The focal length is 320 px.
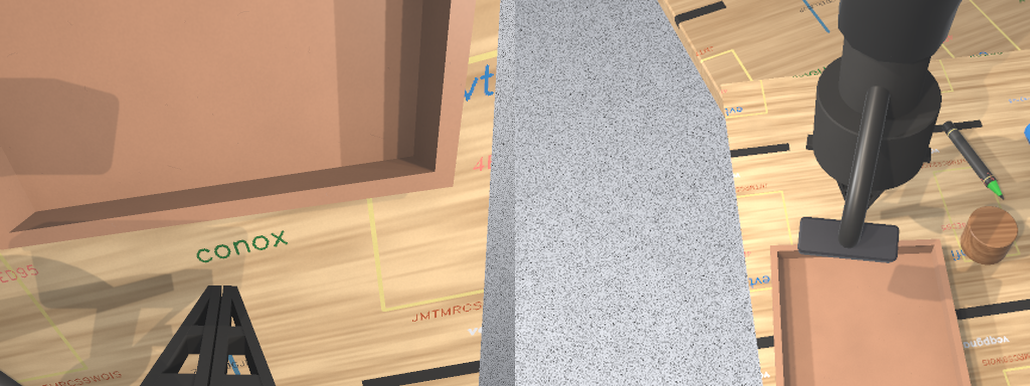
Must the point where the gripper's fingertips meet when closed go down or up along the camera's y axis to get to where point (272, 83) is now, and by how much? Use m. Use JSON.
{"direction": "up", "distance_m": 0.066}

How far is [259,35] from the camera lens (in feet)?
0.276

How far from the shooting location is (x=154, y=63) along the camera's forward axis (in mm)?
87

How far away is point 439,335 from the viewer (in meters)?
0.138

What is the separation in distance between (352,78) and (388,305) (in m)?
0.093

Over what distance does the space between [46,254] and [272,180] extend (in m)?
0.090

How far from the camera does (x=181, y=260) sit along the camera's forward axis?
0.120 meters

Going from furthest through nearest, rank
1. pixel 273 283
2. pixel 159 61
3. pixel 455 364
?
pixel 455 364 → pixel 273 283 → pixel 159 61

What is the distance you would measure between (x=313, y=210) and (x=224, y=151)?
38mm

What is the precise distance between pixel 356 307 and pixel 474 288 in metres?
0.047

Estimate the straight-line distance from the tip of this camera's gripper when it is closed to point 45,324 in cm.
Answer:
8.5

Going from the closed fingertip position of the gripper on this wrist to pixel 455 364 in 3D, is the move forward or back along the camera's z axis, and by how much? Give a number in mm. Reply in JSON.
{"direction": "forward", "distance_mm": 38}

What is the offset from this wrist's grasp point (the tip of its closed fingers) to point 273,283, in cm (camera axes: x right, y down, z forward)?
(1.8, 0.1, 1.6)

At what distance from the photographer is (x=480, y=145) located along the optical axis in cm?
10.1

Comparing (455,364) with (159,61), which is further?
(455,364)

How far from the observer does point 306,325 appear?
0.444 ft

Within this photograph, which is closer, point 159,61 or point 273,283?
point 159,61

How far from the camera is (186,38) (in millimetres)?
84

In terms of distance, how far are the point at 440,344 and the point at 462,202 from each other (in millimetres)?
72

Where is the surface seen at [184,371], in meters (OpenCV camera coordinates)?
(-0.034, 0.083, 0.148)

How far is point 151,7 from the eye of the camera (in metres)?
0.081

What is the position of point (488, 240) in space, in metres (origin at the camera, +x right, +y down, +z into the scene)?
(0.870, 0.176, 1.187)

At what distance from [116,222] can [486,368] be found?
199.2 centimetres

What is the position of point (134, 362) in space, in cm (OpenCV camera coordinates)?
(-5.6, 7.8, 14.5)

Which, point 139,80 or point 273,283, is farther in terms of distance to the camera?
point 273,283

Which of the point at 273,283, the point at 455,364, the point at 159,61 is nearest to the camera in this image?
the point at 159,61

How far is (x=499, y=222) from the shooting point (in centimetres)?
115.5
